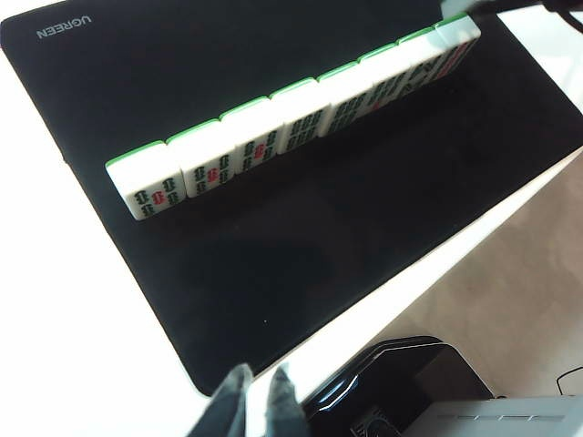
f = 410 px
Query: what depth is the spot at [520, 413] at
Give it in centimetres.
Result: Approx. 57.0 centimetres.
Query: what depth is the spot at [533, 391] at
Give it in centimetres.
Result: Approx. 110.3 centimetres.
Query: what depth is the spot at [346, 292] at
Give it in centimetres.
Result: Approx. 26.1 centimetres.
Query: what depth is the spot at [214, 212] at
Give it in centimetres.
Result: Approx. 26.3 centimetres.
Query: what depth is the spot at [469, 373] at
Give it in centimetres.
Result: Approx. 92.9 centimetres.
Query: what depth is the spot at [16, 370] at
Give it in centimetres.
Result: Approx. 21.8 centimetres.
